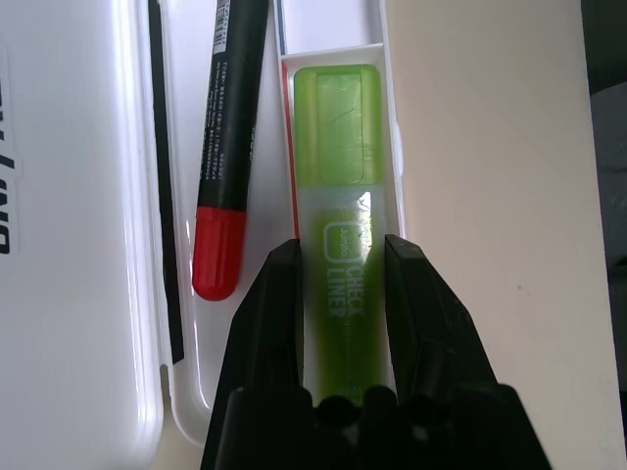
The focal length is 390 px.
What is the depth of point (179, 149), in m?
0.146
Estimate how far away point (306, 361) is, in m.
0.109
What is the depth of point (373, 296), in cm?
10.7
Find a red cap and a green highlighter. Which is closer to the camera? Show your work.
Red cap: at (218, 245), depth: about 13.4 cm
Green highlighter: at (338, 124), depth: about 11.0 cm
Comparison: 11.0 < 13.4
Answer: green highlighter
